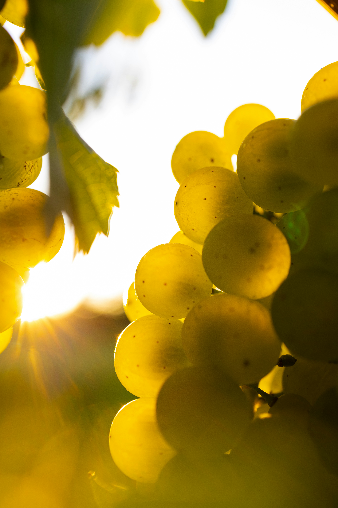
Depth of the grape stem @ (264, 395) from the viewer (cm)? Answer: 6.5 cm
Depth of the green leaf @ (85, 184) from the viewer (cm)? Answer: 7.9 cm
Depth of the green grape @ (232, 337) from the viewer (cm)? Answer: 5.7 cm
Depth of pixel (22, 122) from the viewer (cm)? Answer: 6.6 cm
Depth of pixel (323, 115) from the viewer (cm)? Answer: 5.4 cm
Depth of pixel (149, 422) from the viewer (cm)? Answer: 6.4 cm
